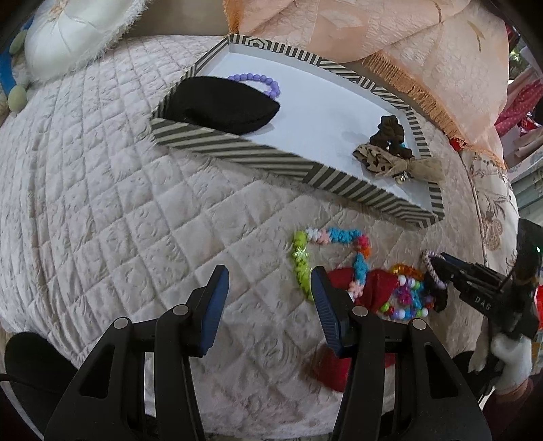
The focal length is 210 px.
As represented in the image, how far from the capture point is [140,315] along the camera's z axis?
0.119 meters

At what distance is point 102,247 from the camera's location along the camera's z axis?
0.127 m

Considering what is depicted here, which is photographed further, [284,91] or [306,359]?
[284,91]

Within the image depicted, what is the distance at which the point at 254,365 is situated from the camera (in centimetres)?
12.8

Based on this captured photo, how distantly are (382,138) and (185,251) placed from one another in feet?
0.793

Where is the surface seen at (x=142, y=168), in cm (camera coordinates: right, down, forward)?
(-11.5, -4.9, 16.0)

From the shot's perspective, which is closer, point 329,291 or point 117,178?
point 329,291

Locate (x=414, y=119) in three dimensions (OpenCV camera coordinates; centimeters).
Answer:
(24.5, -17.3, 25.6)

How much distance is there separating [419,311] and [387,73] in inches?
16.81

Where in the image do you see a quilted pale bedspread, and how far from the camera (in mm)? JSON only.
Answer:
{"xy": [136, 210], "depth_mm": 146}

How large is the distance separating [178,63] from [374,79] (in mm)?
381

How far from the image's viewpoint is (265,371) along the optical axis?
12.8 cm

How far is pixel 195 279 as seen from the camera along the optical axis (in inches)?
5.54

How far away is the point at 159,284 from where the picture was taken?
13.2 centimetres

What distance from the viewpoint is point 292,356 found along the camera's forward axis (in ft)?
0.444

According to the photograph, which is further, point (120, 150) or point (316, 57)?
point (316, 57)

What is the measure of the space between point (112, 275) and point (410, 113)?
1.486ft

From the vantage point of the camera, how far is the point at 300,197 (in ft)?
0.615

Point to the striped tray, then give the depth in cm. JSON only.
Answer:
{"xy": [238, 151], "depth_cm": 16.5}
